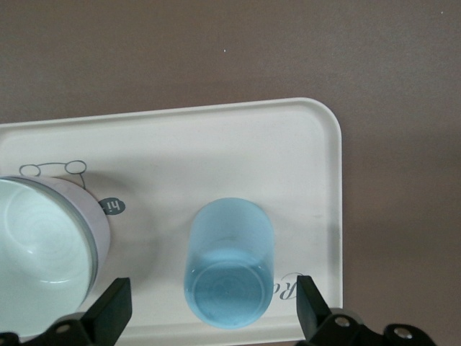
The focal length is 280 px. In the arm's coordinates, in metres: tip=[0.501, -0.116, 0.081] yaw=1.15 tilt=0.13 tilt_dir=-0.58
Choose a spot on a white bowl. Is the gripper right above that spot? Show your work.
White bowl: pixel (39, 249)
Going straight down, the gripper lands at: (215, 281)
Error right in the picture ~ -0.157 m
Error up in the picture ~ -0.011 m, after correcting for the viewing angle (in raw pixels, the point is above the landing spot)
Picture right, in the arm's axes = (cos(yaw), sin(yaw)) = (cos(1.15), sin(1.15)) = (0.408, 0.913)
Picture up, in the arm's axes = (-sin(yaw), cos(yaw)) = (-0.913, 0.408)
Move = error right * picture right + error up * picture up = -0.157 * (0.408, 0.913) + (-0.011) * (-0.913, 0.408) = (-0.054, -0.148) m
Target = tip + move = (0.501, -0.116) + (-0.054, -0.148) = (0.447, -0.264) m
Length of the move = sqrt((-0.054)**2 + (-0.148)**2) = 0.158 m
Lined up (within 0.02 m)? 0.158 >= 0.02, so no
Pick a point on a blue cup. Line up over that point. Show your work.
Blue cup: pixel (230, 263)
Going straight down, the gripper lands at: (215, 281)
Error right in the picture ~ 0.010 m
Error up in the picture ~ 0.012 m
Picture right, in the arm's axes = (cos(yaw), sin(yaw)) = (cos(1.15), sin(1.15)) = (0.408, 0.913)
Picture up, in the arm's axes = (-sin(yaw), cos(yaw)) = (-0.913, 0.408)
Move = error right * picture right + error up * picture up = 0.010 * (0.408, 0.913) + 0.012 * (-0.913, 0.408) = (-0.007, 0.014) m
Target = tip + move = (0.501, -0.116) + (-0.007, 0.014) = (0.494, -0.102) m
Length of the move = sqrt((-0.007)**2 + 0.014**2) = 0.016 m
Lined up before moving (within 0.02 m)? 0.016 < 0.02, so yes
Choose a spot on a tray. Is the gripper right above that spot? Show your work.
Tray: pixel (215, 136)
Going straight down, the gripper lands at: (215, 281)
Error right in the picture ~ -0.003 m
Error up in the picture ~ 0.078 m
Picture right, in the arm's axes = (cos(yaw), sin(yaw)) = (cos(1.15), sin(1.15)) = (0.408, 0.913)
Picture up, in the arm's axes = (-sin(yaw), cos(yaw)) = (-0.913, 0.408)
Move = error right * picture right + error up * picture up = -0.003 * (0.408, 0.913) + 0.078 * (-0.913, 0.408) = (-0.072, 0.029) m
Target = tip + move = (0.501, -0.116) + (-0.072, 0.029) = (0.429, -0.087) m
Length of the move = sqrt((-0.072)**2 + 0.029**2) = 0.078 m
Lined up (within 0.02 m)? 0.078 >= 0.02, so no
